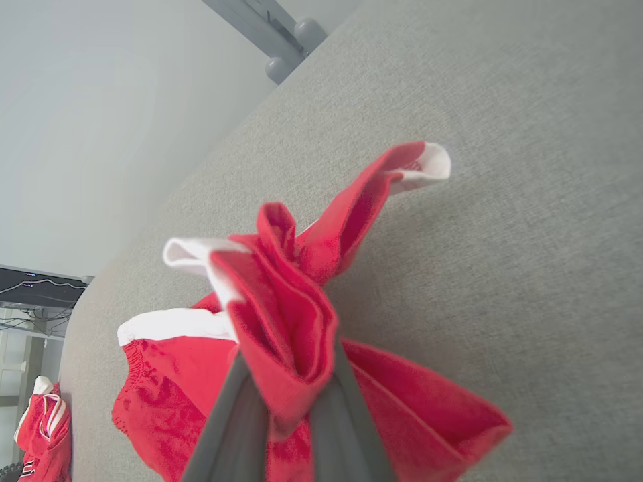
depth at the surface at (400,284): 164 mm
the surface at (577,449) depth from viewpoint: 109 mm
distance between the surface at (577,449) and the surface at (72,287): 1795 mm
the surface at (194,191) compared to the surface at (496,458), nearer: the surface at (496,458)
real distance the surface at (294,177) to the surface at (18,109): 606 mm
